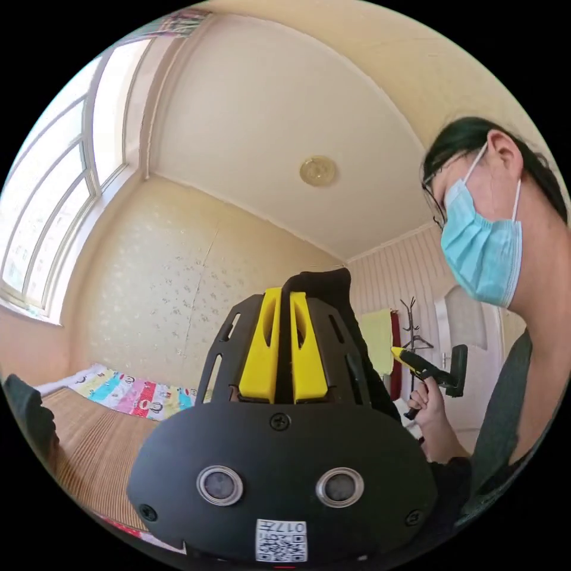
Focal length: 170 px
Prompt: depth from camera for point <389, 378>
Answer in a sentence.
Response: The scene depth at point <389, 378> is 2.22 m.

